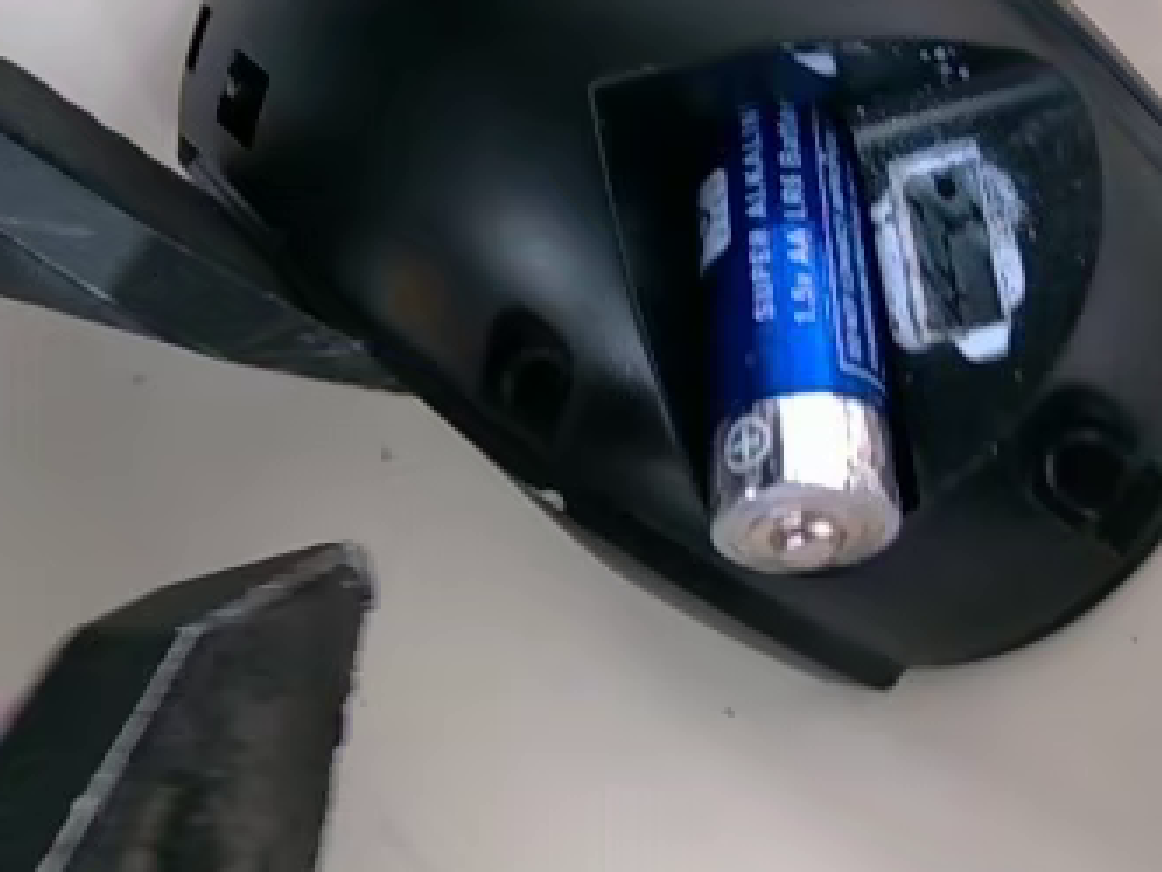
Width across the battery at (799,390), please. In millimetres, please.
about 14 millimetres

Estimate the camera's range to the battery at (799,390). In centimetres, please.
about 10.9 centimetres

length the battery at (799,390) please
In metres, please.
about 0.040 metres

